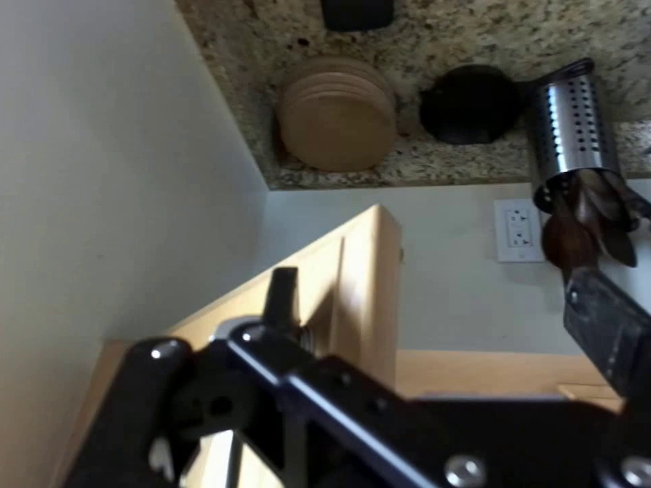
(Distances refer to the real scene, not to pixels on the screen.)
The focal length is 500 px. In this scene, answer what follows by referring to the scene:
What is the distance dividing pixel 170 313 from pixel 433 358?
0.319 meters

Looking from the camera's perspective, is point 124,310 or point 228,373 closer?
point 228,373

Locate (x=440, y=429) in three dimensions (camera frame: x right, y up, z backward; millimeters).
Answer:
(18, -28, -76)

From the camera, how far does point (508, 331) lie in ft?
2.269

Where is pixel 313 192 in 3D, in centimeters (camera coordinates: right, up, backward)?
(-2.1, 9.2, -87.9)

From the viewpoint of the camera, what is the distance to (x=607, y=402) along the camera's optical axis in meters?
0.321

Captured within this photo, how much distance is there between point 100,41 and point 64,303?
0.234 m

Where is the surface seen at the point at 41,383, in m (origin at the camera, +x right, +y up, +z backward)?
(-0.214, -0.105, -0.384)

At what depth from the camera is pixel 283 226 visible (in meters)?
0.856

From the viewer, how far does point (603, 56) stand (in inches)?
27.29

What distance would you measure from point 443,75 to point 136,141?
469 millimetres

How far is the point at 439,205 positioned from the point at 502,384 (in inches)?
19.38

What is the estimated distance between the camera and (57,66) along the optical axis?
40.1cm

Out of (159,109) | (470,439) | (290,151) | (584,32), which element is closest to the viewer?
(470,439)

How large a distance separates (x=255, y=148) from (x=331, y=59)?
182 mm

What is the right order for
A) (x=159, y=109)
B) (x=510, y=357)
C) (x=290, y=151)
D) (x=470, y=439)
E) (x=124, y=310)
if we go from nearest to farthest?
(x=470, y=439)
(x=510, y=357)
(x=124, y=310)
(x=159, y=109)
(x=290, y=151)

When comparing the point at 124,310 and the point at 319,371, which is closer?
the point at 319,371

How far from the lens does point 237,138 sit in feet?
2.475

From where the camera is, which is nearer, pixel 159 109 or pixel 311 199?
pixel 159 109

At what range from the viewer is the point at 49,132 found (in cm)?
39.3

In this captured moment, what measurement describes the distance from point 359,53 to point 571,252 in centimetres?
41.4

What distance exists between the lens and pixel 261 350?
11.0 centimetres

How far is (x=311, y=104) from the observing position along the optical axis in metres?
0.726
